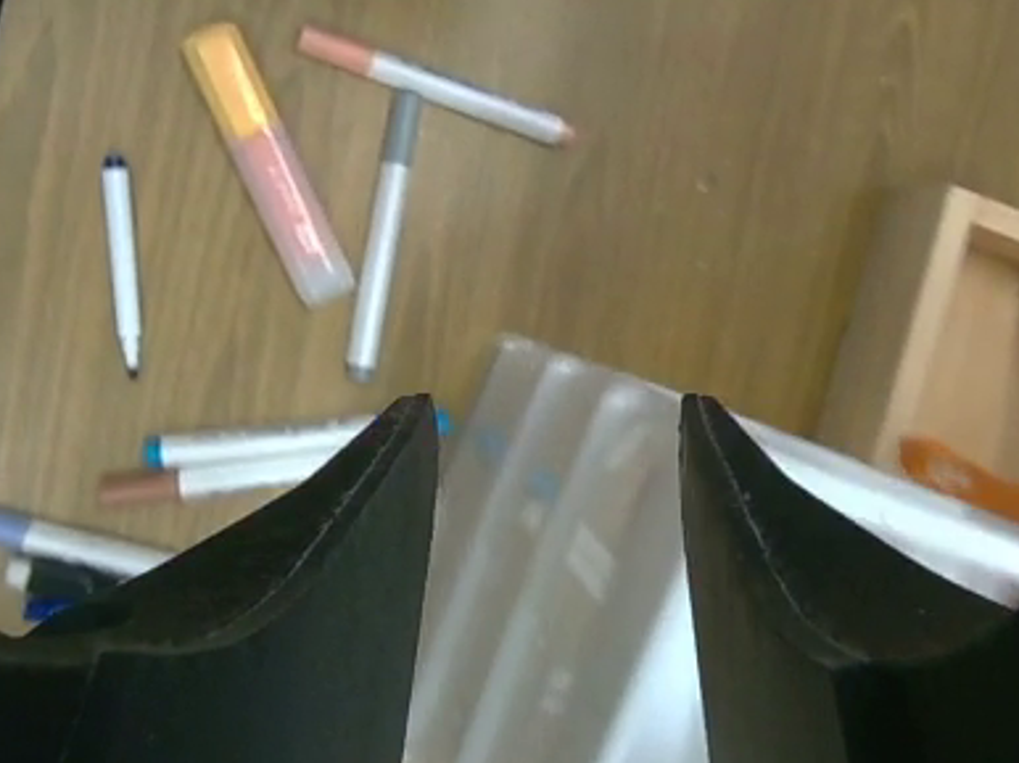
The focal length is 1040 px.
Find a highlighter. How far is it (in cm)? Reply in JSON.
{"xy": [217, 59], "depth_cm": 40.5}
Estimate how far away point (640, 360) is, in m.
0.488
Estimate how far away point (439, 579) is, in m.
0.410
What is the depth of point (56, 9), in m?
0.399
